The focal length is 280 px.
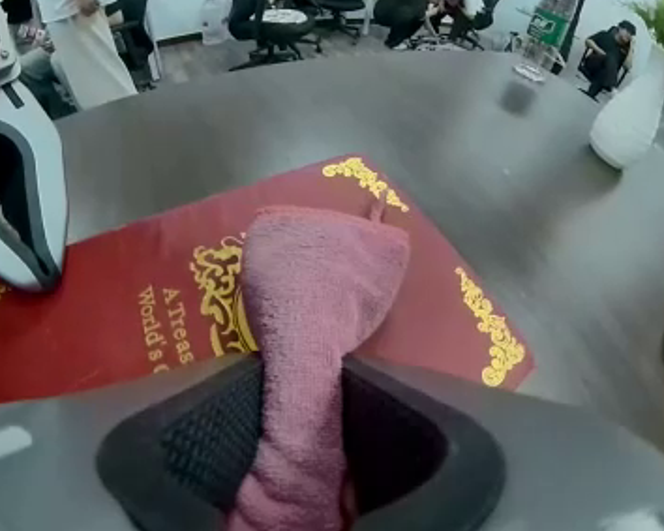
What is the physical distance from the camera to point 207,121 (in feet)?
0.896

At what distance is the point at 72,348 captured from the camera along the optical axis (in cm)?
10.3

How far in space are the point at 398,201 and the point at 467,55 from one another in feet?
2.149

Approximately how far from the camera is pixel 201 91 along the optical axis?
31.0 centimetres

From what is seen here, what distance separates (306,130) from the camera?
28.1cm

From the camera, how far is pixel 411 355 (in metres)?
0.124

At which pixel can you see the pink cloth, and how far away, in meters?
(312, 282), 0.109 meters

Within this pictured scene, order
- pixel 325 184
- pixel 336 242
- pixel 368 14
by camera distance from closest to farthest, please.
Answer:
pixel 336 242
pixel 325 184
pixel 368 14

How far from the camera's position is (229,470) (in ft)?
0.260

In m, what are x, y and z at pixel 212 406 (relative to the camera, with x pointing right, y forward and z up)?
(-0.031, 0.071, -0.039)

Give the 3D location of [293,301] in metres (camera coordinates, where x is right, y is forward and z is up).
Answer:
(-0.014, 0.107, -0.014)

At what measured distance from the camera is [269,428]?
0.095 metres

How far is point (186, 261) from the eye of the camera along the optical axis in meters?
0.136

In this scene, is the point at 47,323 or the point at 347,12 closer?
the point at 47,323

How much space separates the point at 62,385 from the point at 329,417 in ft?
0.385

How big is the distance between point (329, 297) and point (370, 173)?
0.344ft

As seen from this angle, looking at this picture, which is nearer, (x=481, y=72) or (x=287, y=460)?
(x=287, y=460)

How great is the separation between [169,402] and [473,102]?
506mm
